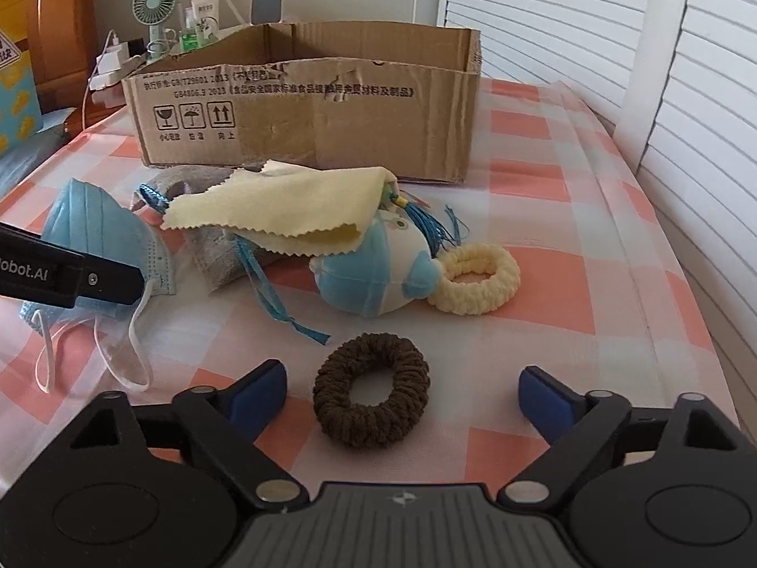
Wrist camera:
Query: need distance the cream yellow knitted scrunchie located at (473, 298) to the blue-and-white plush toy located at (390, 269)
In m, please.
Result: 0.041 metres
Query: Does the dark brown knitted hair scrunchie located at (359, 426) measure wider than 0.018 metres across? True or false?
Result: true
